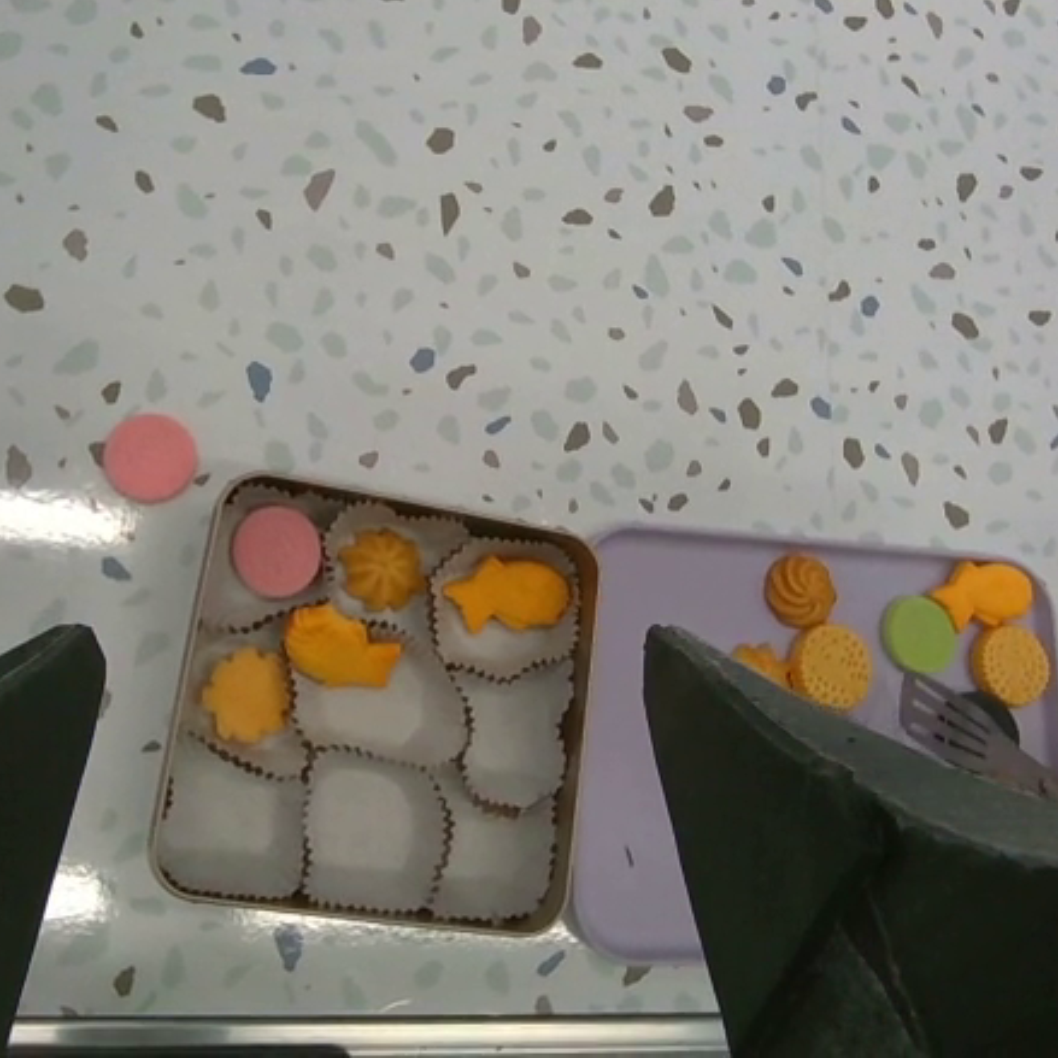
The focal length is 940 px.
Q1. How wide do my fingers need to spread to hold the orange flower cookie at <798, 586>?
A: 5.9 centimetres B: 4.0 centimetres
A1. B

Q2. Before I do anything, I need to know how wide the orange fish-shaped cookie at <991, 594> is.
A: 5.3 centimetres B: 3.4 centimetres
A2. B

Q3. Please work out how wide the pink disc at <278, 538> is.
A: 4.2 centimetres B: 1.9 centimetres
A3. A

